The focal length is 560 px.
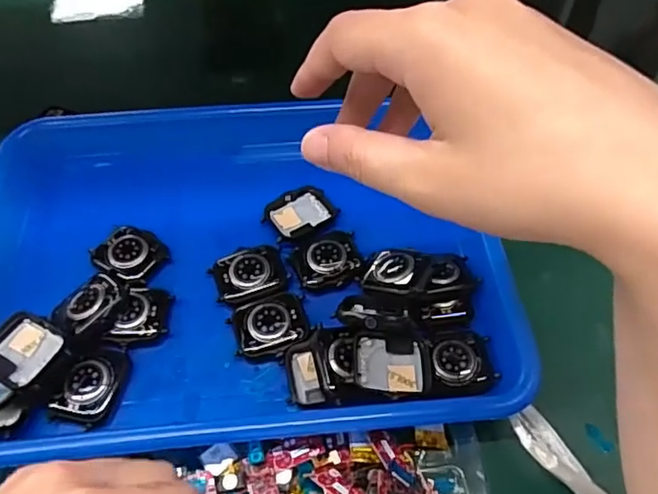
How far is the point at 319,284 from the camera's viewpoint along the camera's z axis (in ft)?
1.13

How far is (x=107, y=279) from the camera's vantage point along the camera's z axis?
33.5 centimetres

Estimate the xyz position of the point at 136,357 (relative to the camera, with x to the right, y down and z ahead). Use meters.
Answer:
(-0.110, 0.063, 0.321)

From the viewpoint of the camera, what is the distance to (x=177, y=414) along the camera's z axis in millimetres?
308

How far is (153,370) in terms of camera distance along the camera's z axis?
0.32 metres

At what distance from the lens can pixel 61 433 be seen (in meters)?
0.29

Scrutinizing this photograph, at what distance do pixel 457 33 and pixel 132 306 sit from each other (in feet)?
0.81

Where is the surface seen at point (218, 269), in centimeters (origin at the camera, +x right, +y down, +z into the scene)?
(-6.8, 1.4, 34.9)

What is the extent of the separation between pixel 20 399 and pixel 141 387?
0.06 metres

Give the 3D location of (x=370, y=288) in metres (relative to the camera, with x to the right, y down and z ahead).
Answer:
(0.025, 0.025, 0.340)

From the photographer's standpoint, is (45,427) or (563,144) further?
(45,427)

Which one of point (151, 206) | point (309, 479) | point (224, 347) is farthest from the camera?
point (151, 206)

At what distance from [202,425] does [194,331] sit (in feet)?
0.18

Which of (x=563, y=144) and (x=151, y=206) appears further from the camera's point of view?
(x=151, y=206)

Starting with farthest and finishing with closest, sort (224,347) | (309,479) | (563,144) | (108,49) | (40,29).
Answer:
(108,49) > (40,29) > (224,347) > (309,479) > (563,144)

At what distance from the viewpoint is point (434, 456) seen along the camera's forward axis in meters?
0.30

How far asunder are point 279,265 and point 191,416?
102 mm

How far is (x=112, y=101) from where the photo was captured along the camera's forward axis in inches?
66.35

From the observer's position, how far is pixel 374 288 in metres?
0.34

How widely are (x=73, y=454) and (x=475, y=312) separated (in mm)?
232

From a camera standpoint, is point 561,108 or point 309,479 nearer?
point 561,108

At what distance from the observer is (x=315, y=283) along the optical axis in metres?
0.35
